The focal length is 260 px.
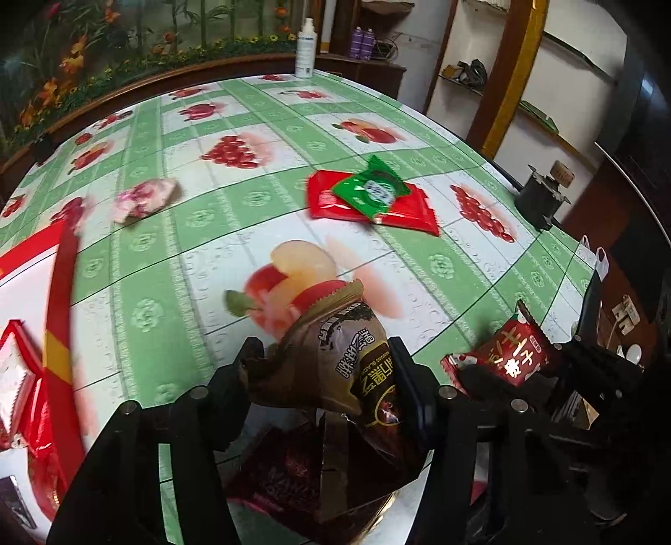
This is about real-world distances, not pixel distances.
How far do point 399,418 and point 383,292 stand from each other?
0.09m

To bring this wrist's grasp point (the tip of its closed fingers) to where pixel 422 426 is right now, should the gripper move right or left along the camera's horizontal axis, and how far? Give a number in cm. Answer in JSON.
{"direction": "right", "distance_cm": 3.1}

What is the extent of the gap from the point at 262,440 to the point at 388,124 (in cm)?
42.5

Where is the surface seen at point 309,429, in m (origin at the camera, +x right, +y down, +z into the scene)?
(-0.006, 0.073, 0.107)

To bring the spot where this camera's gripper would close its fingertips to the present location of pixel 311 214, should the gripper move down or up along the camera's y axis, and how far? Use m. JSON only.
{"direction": "up", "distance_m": 0.080}

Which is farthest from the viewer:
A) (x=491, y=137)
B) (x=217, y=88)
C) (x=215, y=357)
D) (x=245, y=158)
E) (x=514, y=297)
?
(x=491, y=137)

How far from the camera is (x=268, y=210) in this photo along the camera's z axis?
196 mm

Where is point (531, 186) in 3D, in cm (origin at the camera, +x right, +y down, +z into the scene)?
(26.2, -11.1, 23.0)

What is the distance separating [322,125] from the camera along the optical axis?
1.008 ft

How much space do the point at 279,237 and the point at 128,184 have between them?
0.631 feet

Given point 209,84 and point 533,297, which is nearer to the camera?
point 533,297

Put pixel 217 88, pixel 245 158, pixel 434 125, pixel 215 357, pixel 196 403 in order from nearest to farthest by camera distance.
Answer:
1. pixel 196 403
2. pixel 215 357
3. pixel 245 158
4. pixel 434 125
5. pixel 217 88

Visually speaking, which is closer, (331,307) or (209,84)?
(331,307)

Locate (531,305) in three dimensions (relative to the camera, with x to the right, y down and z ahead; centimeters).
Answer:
(18.4, 2.7, 17.1)

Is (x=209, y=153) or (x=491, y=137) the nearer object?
(x=209, y=153)

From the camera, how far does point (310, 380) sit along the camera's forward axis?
0.09 m

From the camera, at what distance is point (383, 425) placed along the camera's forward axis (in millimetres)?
80

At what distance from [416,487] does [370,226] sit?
182 millimetres

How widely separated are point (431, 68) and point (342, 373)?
1.72 m

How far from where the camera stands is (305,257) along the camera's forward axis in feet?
0.57

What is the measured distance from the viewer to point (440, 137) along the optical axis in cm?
34.9

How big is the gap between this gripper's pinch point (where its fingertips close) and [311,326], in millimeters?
34

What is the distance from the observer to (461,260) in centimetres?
18.9

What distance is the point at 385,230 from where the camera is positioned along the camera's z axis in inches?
7.77

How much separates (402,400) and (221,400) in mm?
63

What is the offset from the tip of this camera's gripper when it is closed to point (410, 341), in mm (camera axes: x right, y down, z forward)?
(52, 5, 14)

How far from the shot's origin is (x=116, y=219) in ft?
0.52
